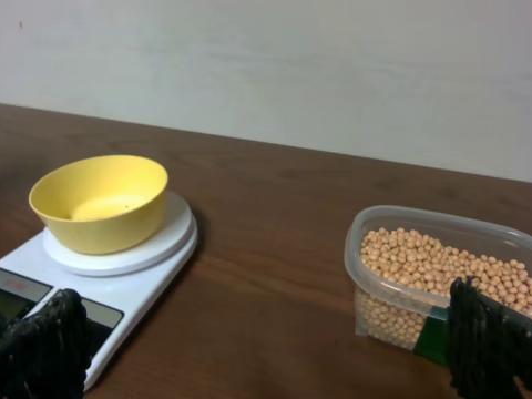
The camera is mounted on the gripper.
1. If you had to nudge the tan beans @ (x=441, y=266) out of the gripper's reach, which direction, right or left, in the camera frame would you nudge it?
Right.
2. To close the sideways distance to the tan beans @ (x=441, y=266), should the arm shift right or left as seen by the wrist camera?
Right.
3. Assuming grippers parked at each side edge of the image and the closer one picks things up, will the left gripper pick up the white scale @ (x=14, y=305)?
Yes.
